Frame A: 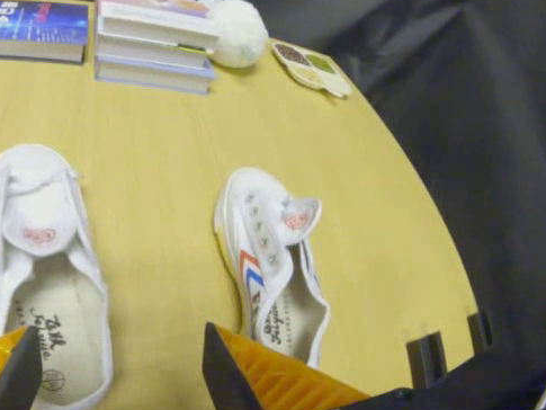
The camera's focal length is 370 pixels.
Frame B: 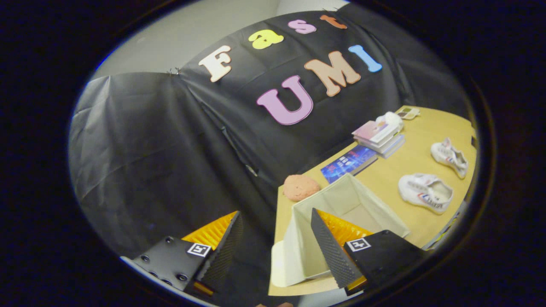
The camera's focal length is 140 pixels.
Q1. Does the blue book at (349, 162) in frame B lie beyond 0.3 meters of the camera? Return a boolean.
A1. true

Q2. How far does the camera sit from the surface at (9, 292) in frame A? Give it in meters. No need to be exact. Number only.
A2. 0.18

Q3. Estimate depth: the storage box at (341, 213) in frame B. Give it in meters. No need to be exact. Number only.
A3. 0.40

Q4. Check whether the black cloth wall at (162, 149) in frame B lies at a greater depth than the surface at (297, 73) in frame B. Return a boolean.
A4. false

